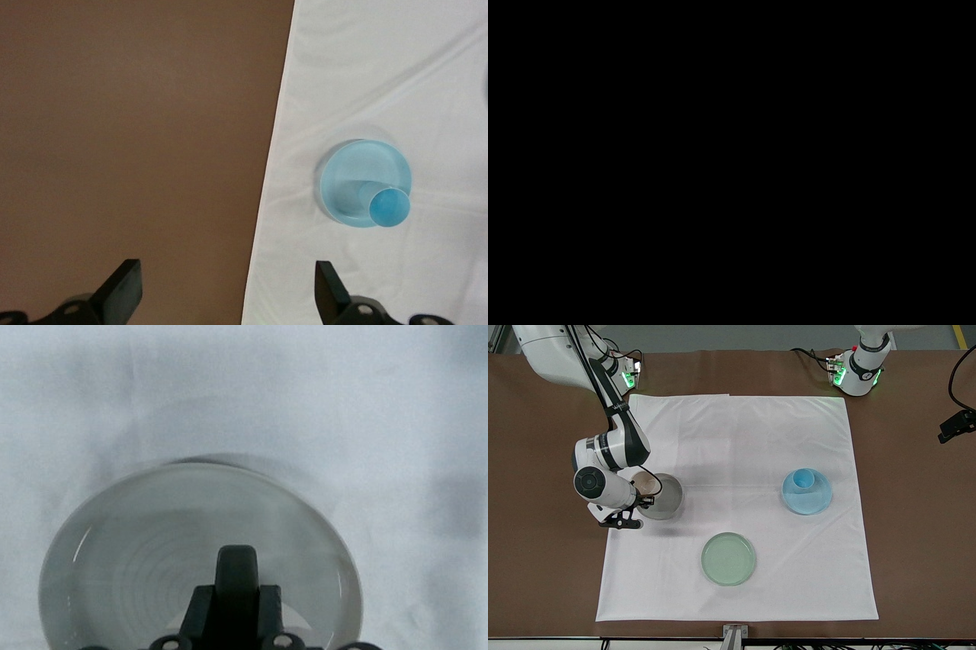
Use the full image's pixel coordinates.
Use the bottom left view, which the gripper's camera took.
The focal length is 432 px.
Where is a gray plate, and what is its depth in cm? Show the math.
Location: (129, 551)
Edge pixels: (43, 565), (347, 553)
Size in the image = sqrt((347 - 43)**2 + (565 - 553)**2) = 304 px
Actual size ~ 16.8 cm
Depth = focal length * actual size / size in the image = 432 * 16.8 / 304 = 23.9 cm
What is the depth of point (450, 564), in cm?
24.7
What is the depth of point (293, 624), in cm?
21.0
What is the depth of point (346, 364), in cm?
21.8
